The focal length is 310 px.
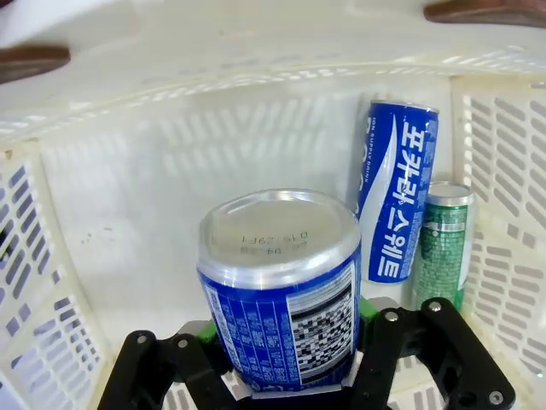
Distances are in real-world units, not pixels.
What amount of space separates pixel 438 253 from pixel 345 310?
0.568 ft

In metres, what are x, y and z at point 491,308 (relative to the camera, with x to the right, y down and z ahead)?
(0.188, 0.085, 0.210)

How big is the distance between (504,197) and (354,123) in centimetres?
13.3

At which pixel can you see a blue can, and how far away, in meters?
(280,285), 0.081 meters

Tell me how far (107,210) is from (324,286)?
0.211 meters

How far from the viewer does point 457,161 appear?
238mm

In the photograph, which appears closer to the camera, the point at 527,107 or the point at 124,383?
the point at 124,383

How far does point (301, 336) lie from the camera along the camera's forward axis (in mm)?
87

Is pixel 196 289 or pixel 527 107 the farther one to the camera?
pixel 196 289

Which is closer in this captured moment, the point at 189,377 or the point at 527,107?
the point at 189,377

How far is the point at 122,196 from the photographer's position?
8.94 inches

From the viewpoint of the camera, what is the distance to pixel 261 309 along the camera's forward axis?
0.084 metres

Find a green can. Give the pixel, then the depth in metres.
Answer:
(444, 243), 0.219 metres

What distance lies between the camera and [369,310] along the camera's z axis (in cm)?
11.3

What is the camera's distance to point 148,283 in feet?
0.828

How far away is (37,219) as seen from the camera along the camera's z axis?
0.200m

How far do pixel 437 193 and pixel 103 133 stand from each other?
0.268 meters

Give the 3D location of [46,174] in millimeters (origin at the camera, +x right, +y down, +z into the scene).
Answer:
(-195, -30, 212)

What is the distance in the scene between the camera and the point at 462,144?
0.749 feet
